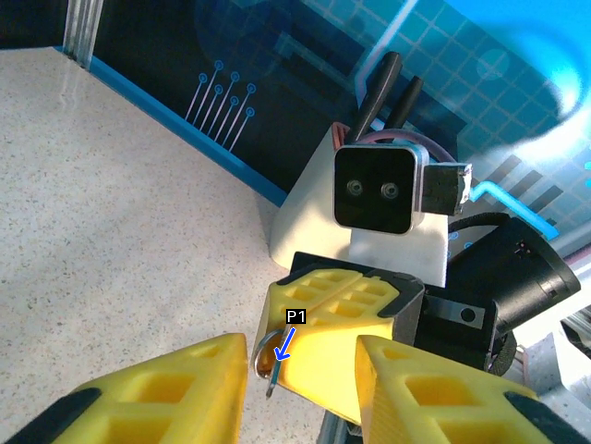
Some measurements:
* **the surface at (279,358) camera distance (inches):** 4
